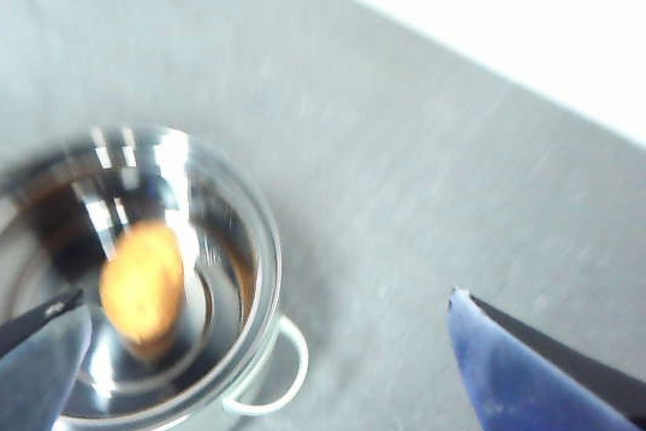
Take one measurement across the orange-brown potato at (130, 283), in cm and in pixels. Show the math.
Real size ≈ 7.2 cm
Edge pixels: (100, 274), (186, 301)
Size in pixels = sqrt((186 - 100)^2 + (301 - 274)^2) = 90 px
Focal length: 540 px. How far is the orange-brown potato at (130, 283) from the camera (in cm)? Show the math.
Distance = focal length * real size / size in pixels = 540 * 7.2 / 90 = 43.2 cm
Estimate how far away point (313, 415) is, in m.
0.47
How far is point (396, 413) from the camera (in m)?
0.48
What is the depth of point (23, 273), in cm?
45.4
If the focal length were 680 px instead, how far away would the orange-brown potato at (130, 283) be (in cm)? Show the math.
Distance = focal length * real size / size in pixels = 680 * 7.2 / 90 = 54.4 cm
